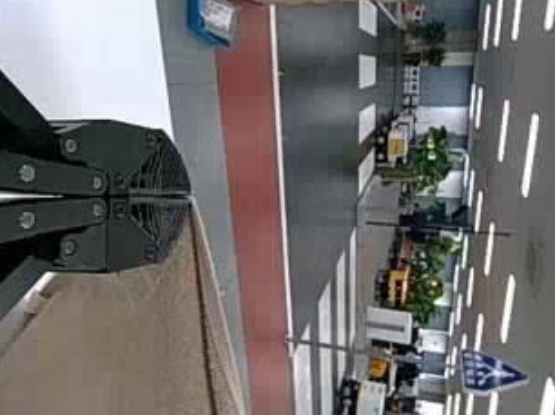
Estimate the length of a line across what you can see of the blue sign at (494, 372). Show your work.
True size ≈ 46.0 cm
Endpoints: (461, 372), (521, 372)
Size in the image = 521 - 461 = 60 px
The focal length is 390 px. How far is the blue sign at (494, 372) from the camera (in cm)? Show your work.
Distance from the camera = focal length * true size / size in the image = 390 * 46.0 / 60 = 299.0 cm
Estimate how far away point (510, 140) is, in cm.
739.5
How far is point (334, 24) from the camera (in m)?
4.714
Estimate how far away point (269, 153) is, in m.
2.980
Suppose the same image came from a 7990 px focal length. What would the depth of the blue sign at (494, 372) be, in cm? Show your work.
Distance from the camera = focal length * true size / size in the image = 7990 * 46.0 / 60 = 6125.7 cm
